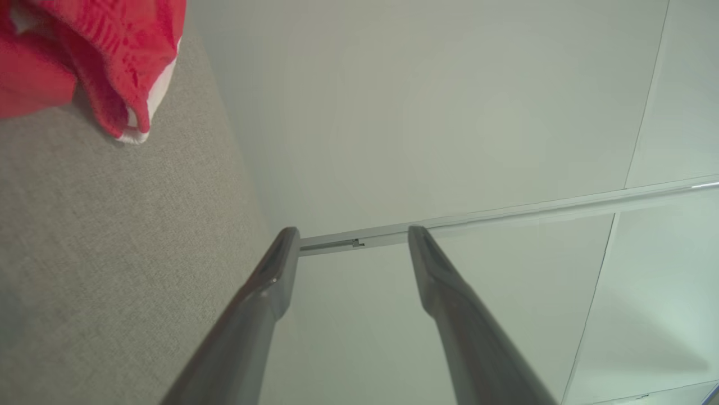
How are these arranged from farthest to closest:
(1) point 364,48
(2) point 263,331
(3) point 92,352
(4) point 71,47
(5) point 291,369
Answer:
(1) point 364,48 → (5) point 291,369 → (3) point 92,352 → (4) point 71,47 → (2) point 263,331

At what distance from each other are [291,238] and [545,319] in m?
1.175

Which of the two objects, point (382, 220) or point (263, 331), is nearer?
point (263, 331)

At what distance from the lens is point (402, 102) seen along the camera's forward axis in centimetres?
62.4

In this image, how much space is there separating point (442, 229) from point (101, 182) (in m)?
0.746

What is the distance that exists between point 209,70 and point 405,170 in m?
0.481

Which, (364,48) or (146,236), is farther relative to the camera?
(364,48)

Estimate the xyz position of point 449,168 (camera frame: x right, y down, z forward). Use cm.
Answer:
(23.3, -11.8, 70.3)

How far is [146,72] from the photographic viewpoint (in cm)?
16.0

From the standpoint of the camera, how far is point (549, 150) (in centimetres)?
69.2

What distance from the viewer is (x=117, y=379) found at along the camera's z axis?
144 mm

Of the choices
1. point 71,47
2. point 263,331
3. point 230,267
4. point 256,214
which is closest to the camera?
point 263,331

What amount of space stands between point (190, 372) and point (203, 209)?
0.740ft

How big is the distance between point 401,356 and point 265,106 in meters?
0.954

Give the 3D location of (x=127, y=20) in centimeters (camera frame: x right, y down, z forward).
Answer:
(-9.9, -8.3, 11.0)

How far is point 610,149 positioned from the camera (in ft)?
2.284

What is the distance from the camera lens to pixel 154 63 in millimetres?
162

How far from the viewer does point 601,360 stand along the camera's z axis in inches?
42.64

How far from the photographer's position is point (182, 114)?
0.245 metres

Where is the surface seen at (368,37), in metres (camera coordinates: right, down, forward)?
(0.021, -0.367, 0.561)

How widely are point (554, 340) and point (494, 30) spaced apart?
109.4 cm

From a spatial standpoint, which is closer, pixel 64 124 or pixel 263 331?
pixel 263 331

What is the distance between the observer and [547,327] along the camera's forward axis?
990 mm
